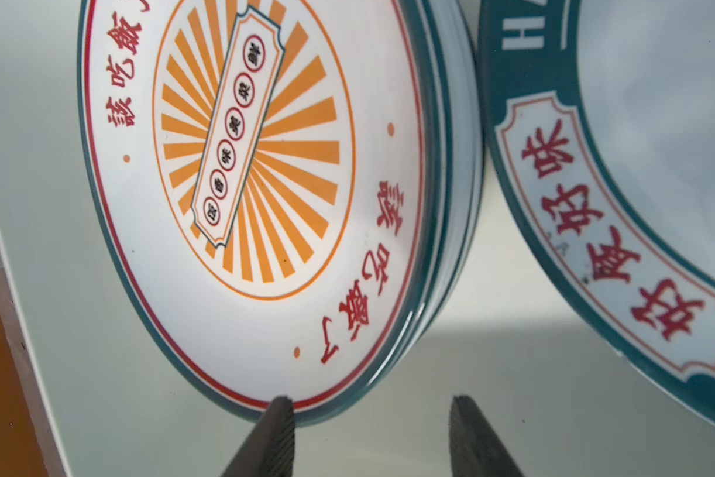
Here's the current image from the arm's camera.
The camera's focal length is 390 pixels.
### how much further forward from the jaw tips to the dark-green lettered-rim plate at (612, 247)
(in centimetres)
about 2.6 centimeters

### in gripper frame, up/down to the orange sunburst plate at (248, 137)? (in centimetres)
3.5 centimeters up

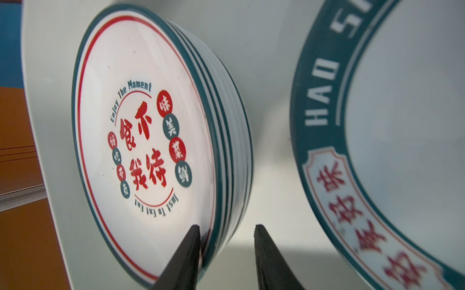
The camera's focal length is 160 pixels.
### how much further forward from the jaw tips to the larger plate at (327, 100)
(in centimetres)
about 2.0 centimeters

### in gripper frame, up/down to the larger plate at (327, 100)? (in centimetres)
6.7 centimeters up

